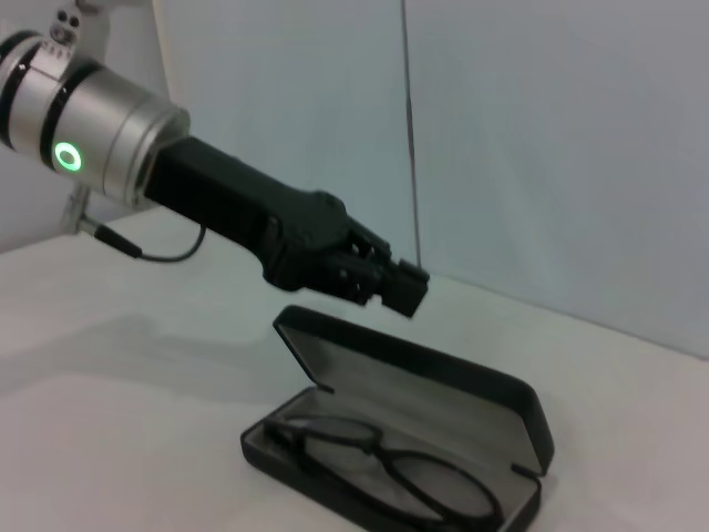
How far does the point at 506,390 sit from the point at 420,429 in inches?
3.42

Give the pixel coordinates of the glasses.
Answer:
[391, 468]

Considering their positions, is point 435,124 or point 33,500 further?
point 435,124

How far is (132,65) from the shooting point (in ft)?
2.534

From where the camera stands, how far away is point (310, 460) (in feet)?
1.194

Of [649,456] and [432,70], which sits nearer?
[649,456]

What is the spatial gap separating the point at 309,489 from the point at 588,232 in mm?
241

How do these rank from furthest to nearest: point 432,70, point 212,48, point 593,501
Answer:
point 212,48
point 432,70
point 593,501

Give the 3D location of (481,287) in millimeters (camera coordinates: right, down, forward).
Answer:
(94, 16, 527)

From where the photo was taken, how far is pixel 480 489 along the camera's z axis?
0.334 metres

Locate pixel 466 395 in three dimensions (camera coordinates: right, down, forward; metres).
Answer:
(0.048, 0.058, 0.305)

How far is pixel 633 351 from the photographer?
435 millimetres

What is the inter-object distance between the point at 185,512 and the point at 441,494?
5.20 inches

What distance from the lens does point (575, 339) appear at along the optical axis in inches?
17.83

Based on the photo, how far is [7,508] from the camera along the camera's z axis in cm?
36.5

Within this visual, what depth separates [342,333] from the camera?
0.348m

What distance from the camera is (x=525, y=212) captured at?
471 mm

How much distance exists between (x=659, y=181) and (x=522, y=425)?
188 millimetres
